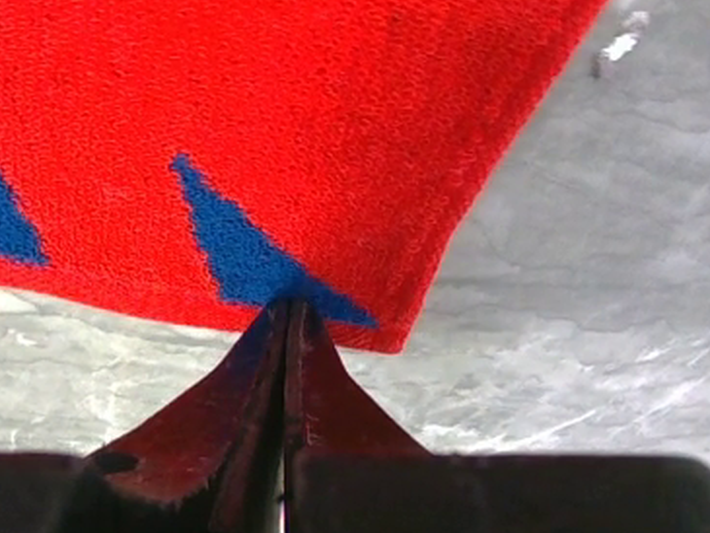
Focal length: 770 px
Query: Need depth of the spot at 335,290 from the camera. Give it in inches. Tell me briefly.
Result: That's 5.6 in.
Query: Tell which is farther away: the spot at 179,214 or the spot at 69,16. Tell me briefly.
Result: That's the spot at 179,214.
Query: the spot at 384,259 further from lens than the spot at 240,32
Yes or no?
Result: yes
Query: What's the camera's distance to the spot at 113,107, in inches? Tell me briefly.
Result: 4.5 in, roughly.
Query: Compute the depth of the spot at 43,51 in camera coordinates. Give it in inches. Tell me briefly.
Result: That's 4.2 in.
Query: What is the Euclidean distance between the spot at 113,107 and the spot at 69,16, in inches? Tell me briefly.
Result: Approximately 0.6 in.
